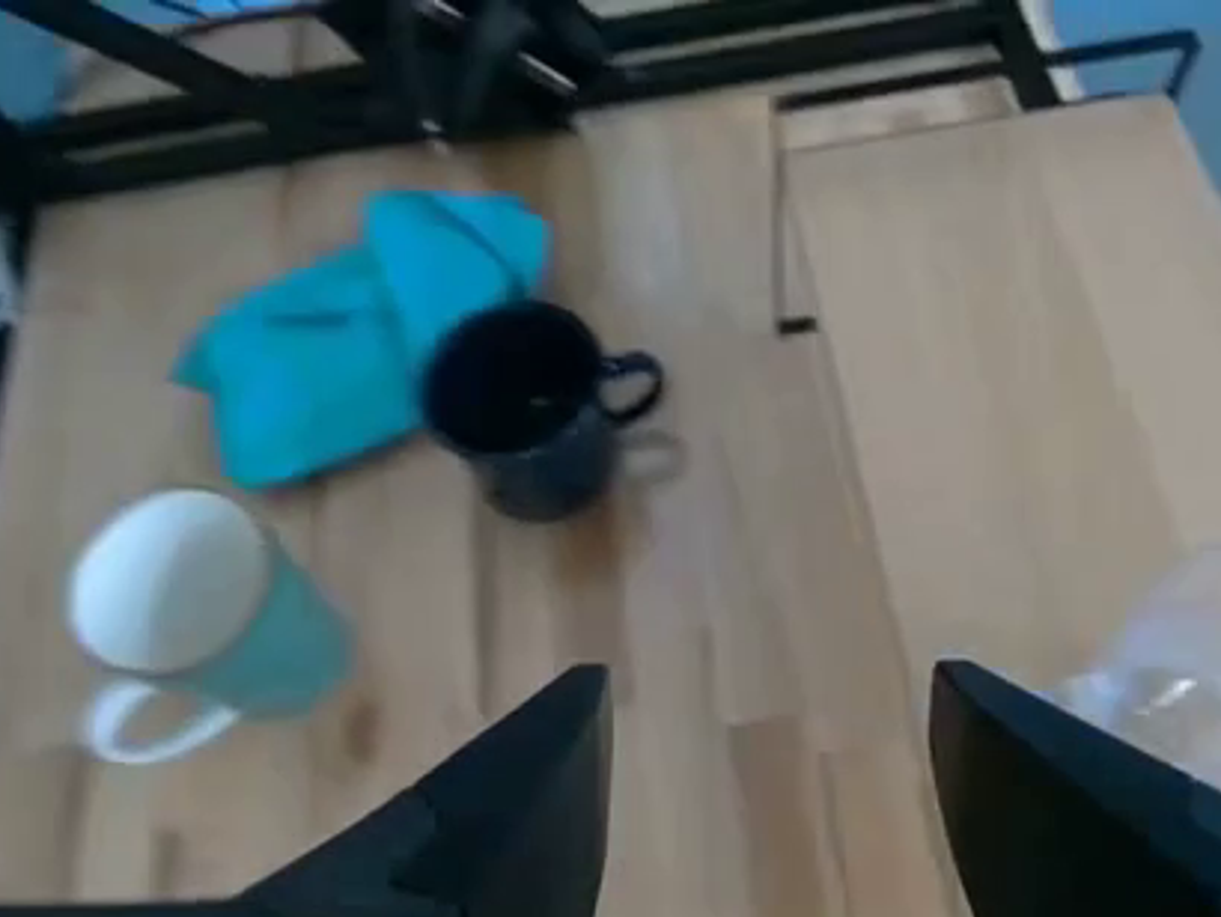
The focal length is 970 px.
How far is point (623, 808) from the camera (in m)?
0.505
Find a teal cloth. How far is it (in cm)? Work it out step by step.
Position in the image: (305, 361)
Edge pixels: (218, 448), (524, 212)
Size in pixels = sqrt((524 - 218)^2 + (448 - 212)^2) = 386 px
Actual size: about 25.0 cm
Depth = focal length * actual size / size in pixels = 970 * 25.0 / 386 = 62.8 cm
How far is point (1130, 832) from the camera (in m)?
0.066
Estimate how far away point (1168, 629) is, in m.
0.366
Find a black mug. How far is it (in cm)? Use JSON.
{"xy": [516, 412], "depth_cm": 58.5}
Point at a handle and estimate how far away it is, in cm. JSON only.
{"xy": [120, 698], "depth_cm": 44.6}
